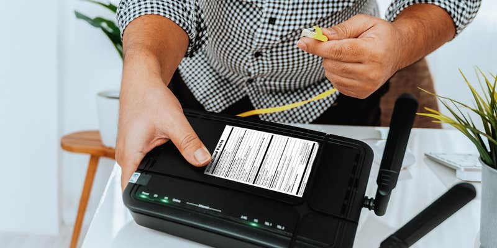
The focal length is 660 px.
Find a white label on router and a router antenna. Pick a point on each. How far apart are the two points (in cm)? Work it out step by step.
White label on router: at (263, 160), depth ~ 70.4 cm
Router antenna: at (394, 152), depth ~ 67.0 cm
Difference in the image plane ~ 13.2 cm
Depth difference = 70.4 - 67.0 = 3.4 cm
Distance = sqrt(difference in the image plane**2 + depth difference**2) = sqrt(13.2**2 + 3.4**2) = 13.6 cm
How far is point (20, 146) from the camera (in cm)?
182.4
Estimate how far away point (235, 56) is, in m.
1.029
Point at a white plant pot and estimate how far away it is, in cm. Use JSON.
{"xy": [108, 116], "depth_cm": 159.6}
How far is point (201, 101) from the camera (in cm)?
112.4
